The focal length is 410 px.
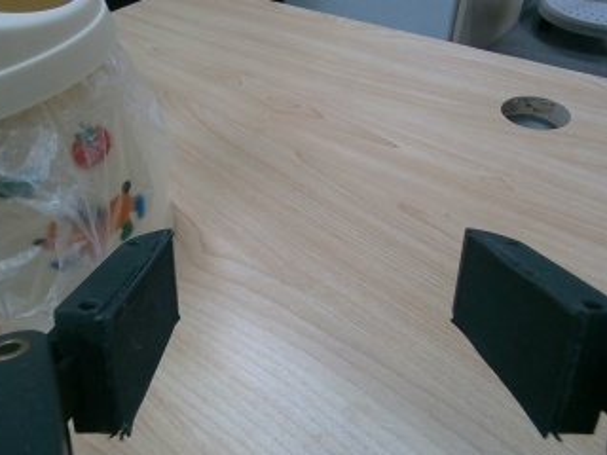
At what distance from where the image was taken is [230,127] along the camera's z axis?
13.43 inches

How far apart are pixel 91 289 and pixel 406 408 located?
0.507 feet

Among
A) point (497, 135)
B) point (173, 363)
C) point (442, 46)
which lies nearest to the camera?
point (173, 363)

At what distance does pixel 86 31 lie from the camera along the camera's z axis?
6.06 inches

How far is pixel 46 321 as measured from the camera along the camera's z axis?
0.632 feet

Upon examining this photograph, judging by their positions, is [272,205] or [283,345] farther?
[272,205]

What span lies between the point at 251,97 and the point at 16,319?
263 mm

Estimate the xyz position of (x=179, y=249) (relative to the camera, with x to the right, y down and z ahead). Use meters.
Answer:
(-0.077, 0.014, 0.253)

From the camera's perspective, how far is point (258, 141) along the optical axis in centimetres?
32.6

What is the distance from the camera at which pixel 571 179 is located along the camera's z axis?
0.28 metres

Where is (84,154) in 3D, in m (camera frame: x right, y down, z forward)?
(-0.092, -0.031, 0.167)

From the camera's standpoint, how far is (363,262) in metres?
0.24

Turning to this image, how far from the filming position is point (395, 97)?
35.7 cm

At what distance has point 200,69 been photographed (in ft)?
1.38

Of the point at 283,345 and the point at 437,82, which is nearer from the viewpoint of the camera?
the point at 283,345

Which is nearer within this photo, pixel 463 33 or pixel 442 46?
pixel 442 46

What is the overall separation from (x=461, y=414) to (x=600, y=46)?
190.9cm

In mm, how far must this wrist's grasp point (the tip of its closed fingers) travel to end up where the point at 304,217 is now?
153

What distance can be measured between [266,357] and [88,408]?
140 millimetres

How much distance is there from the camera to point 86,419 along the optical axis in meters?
0.07

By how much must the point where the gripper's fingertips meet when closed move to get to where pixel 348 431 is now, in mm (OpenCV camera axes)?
(16, 81, 64)

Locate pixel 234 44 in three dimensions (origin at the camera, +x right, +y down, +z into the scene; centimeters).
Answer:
(-7.8, -20.5, 45.6)

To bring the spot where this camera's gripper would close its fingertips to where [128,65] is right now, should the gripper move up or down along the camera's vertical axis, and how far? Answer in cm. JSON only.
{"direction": "up", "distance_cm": 8.2}

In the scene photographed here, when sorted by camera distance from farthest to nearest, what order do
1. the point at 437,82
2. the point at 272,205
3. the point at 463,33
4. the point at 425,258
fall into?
the point at 463,33 → the point at 437,82 → the point at 272,205 → the point at 425,258

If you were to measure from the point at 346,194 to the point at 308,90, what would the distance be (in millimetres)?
145

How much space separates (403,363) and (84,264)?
0.512 ft

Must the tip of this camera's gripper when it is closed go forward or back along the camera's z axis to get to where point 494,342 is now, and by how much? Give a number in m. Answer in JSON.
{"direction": "back", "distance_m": 0.024}
